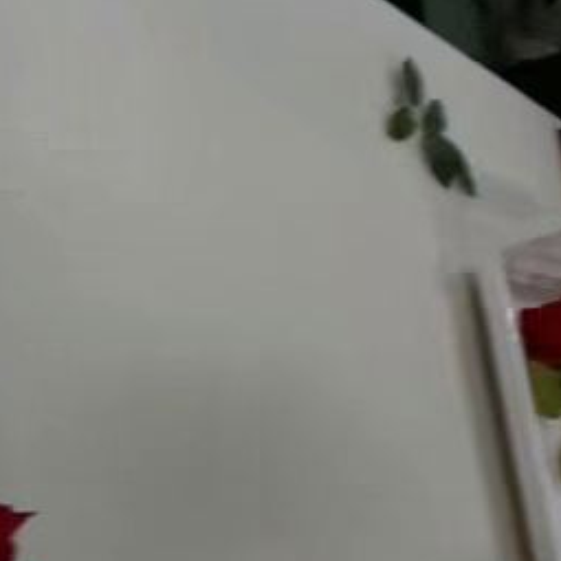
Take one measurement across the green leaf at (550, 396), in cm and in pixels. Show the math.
Actual size: about 5.1 cm
Endpoints: (544, 365), (555, 417)
Apparent size = sqrt((555 - 544)^2 + (417 - 365)^2) = 53 px
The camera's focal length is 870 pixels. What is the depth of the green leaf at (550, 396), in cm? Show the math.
Distance = focal length * actual size / apparent size = 870 * 5.1 / 53 = 83.7 cm
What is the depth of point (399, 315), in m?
0.699
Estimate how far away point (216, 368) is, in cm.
51.3
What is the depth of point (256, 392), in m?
0.538
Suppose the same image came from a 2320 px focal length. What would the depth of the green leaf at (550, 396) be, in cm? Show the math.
Distance = focal length * actual size / apparent size = 2320 * 5.1 / 53 = 223.2 cm
